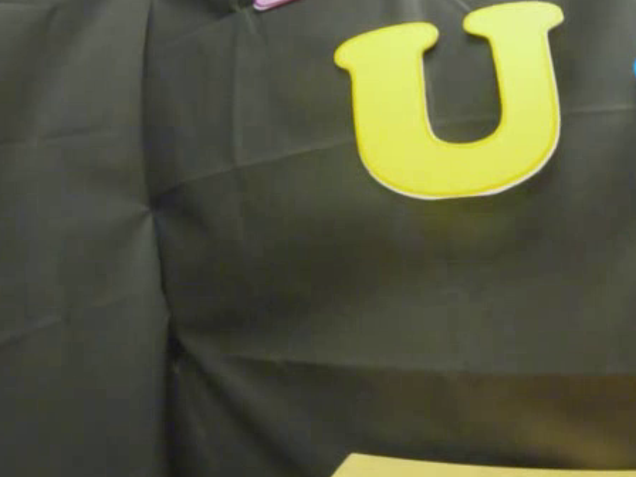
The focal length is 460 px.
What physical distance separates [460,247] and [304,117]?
15.77 inches

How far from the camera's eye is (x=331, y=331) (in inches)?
30.47

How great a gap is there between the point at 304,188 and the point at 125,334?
0.519 m

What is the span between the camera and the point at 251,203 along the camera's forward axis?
0.869 metres

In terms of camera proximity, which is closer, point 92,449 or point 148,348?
point 92,449

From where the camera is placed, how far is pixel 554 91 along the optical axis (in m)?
0.584

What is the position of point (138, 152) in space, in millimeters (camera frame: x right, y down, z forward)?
(-440, -250, 1034)

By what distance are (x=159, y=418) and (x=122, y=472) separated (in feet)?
0.561

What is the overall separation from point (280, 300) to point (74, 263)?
0.444 m

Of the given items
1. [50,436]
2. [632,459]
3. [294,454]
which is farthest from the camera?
[294,454]

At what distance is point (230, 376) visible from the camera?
90.7 cm

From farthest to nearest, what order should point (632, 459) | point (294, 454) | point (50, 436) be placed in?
point (294, 454) → point (50, 436) → point (632, 459)

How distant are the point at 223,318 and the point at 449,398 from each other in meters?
0.486

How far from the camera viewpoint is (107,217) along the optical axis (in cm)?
93.6

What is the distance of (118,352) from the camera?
884 mm

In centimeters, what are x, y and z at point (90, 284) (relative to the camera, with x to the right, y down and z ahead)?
(-48.0, 8.1, 86.4)

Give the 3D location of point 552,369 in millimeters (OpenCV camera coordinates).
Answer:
(344, 213, 576)

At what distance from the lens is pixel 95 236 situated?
0.903 meters

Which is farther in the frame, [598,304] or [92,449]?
[92,449]

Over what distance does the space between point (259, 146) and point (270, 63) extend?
0.205 meters

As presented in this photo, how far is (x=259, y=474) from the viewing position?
0.889 meters

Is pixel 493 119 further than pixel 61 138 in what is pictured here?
No

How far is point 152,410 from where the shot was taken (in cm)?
91.0
